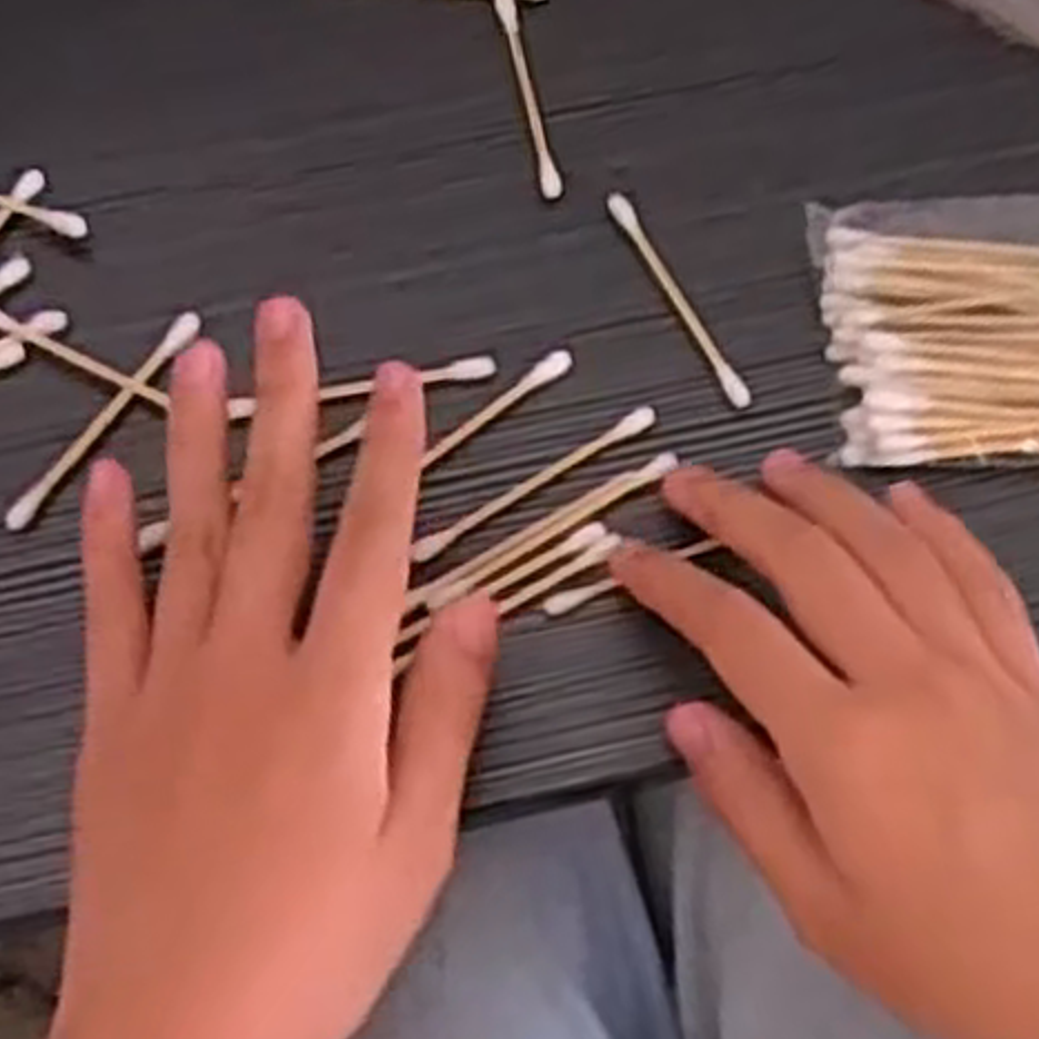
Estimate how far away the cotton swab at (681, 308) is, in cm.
41.7
